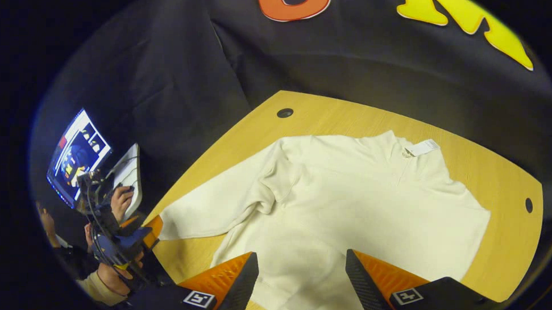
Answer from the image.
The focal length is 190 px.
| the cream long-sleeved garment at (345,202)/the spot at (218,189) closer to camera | the cream long-sleeved garment at (345,202) |
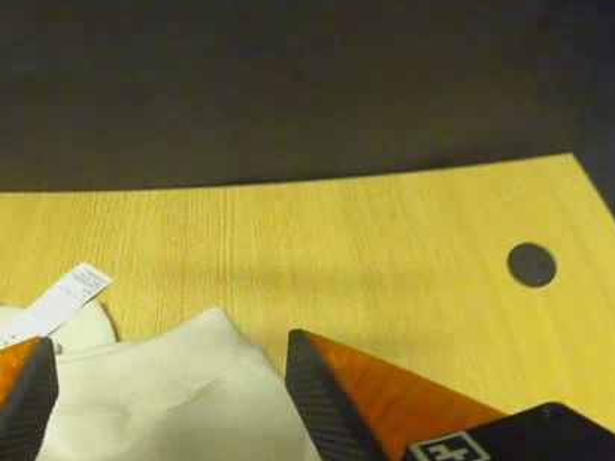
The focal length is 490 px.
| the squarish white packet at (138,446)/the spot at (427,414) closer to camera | the spot at (427,414) |
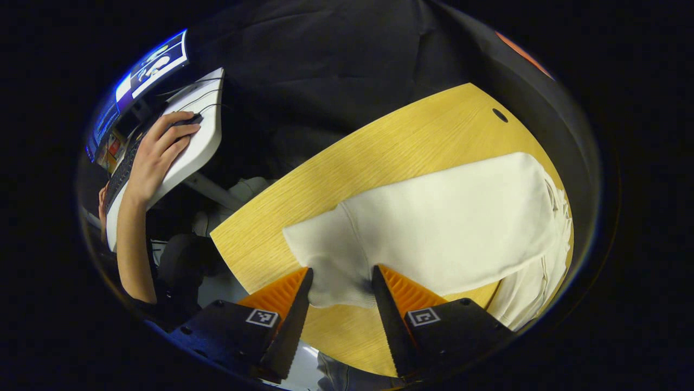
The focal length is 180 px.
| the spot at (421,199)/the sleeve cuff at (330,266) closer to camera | the sleeve cuff at (330,266) |
